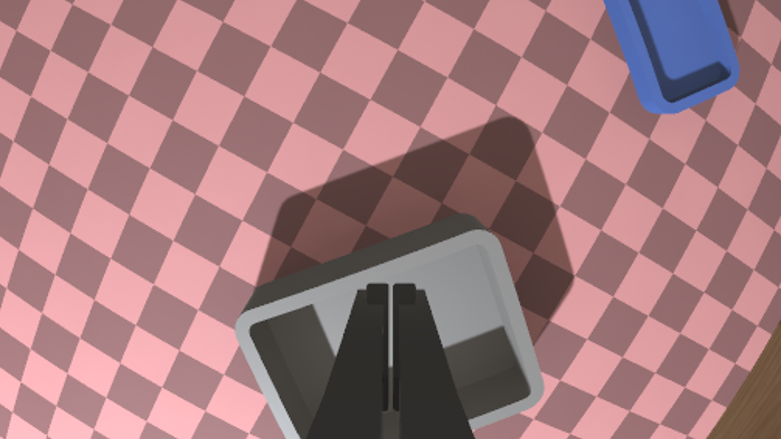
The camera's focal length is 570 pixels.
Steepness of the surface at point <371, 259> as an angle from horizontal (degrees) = 89
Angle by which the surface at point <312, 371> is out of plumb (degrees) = 90
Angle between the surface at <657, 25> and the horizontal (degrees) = 0
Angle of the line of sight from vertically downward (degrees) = 11
